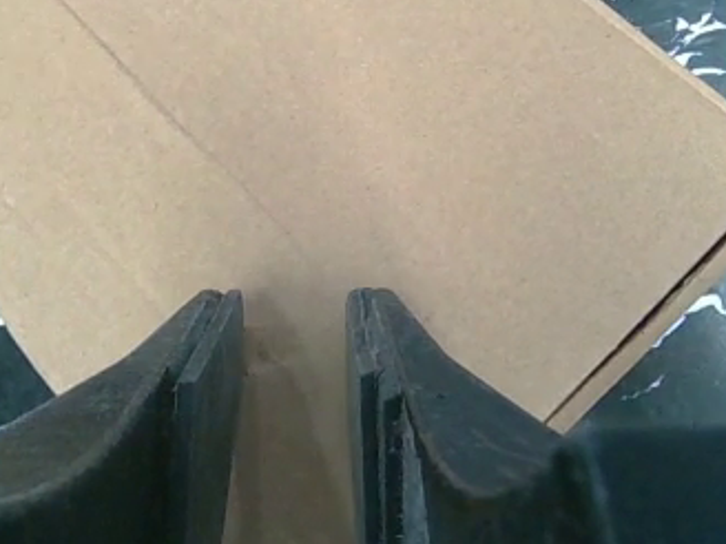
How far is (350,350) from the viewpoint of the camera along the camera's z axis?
137mm

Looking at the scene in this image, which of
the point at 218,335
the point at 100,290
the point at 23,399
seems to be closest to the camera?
the point at 218,335

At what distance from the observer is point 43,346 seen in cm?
15.4

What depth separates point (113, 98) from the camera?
168 millimetres

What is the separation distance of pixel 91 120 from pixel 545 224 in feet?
0.29

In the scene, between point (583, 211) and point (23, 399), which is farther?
point (23, 399)

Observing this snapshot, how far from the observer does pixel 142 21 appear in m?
0.17

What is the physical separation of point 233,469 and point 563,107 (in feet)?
0.32

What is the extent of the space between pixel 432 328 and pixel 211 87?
64mm

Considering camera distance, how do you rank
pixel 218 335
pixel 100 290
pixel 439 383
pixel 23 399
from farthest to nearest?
1. pixel 23 399
2. pixel 100 290
3. pixel 218 335
4. pixel 439 383

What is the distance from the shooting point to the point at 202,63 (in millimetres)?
172

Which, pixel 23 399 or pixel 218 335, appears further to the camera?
pixel 23 399

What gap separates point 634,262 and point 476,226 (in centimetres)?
3.1

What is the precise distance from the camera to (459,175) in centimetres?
16.9

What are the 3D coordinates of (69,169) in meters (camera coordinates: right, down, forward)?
(-0.056, -0.020, 0.163)

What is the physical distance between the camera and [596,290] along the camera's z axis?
0.539 feet

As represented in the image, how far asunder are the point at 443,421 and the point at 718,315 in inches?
6.81

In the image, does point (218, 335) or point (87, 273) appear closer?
point (218, 335)

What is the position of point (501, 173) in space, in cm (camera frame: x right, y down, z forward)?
(2.7, -1.9, 17.1)

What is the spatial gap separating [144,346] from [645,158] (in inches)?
4.36

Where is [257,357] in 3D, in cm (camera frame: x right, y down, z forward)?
(-1.8, 1.4, 15.1)

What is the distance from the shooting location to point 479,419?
0.280 ft

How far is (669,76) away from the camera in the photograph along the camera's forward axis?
184 millimetres
